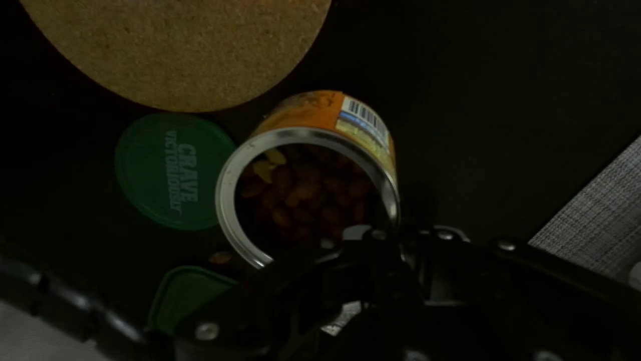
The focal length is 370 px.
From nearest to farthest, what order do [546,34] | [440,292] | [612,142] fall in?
1. [440,292]
2. [546,34]
3. [612,142]

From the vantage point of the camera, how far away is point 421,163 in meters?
0.243

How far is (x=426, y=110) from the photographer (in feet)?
0.747

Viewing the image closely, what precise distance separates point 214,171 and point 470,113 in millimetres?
171

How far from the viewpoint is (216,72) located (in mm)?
220

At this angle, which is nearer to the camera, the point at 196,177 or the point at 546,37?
the point at 546,37

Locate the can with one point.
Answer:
(368, 118)

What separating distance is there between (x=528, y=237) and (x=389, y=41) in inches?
6.68

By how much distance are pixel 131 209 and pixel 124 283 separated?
72mm

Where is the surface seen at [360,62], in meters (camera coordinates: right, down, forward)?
(0.023, -0.071, 0.218)

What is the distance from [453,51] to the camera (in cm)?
21.2

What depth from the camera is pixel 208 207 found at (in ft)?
0.867

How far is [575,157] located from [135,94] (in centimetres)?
28.0

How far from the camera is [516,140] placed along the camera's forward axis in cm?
23.3

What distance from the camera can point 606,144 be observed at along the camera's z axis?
0.755 feet

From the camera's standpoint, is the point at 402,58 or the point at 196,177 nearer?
the point at 402,58

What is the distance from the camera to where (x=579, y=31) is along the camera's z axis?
204mm

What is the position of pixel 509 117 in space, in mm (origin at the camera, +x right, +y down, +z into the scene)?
(115, -40, 227)
